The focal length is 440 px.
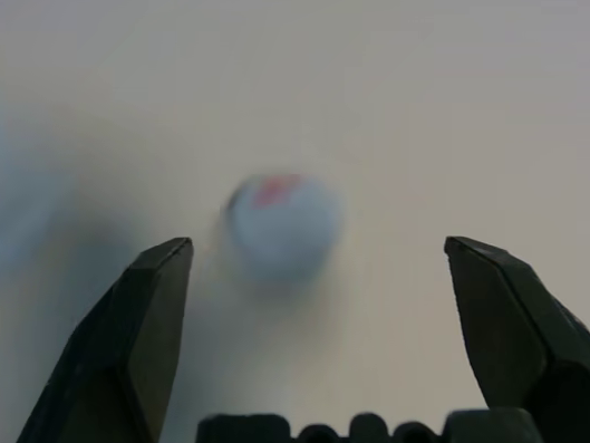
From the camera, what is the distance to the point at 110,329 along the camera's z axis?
0.083m

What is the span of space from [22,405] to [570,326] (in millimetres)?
155

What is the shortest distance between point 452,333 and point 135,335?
0.425 ft

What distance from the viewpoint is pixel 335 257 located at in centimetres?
18.1

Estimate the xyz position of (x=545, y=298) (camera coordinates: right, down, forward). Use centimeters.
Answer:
(5.0, 1.5, 8.8)

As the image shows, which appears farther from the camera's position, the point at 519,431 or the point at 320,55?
the point at 320,55

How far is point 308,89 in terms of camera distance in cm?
22.5

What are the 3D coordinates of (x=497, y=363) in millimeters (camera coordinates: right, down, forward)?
(44, 31, 95)

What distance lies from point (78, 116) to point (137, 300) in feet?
0.468

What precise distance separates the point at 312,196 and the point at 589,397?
0.441ft

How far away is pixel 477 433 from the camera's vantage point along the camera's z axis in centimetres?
6.0

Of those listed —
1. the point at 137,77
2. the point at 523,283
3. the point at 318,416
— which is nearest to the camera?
the point at 523,283

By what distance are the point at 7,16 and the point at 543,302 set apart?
0.888ft

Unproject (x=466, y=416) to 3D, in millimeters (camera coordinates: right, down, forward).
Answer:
(25, 28, 63)

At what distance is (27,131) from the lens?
0.191m

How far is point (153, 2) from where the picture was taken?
24.3cm

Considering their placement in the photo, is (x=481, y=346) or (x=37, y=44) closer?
(x=481, y=346)

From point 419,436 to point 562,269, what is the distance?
165 millimetres

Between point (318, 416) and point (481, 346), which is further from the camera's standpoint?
point (318, 416)

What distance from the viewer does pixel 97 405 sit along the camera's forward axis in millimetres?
75

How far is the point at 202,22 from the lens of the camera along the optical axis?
0.240 m

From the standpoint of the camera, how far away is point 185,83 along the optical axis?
0.216 m

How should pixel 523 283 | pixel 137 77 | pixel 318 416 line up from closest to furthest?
pixel 523 283 → pixel 318 416 → pixel 137 77
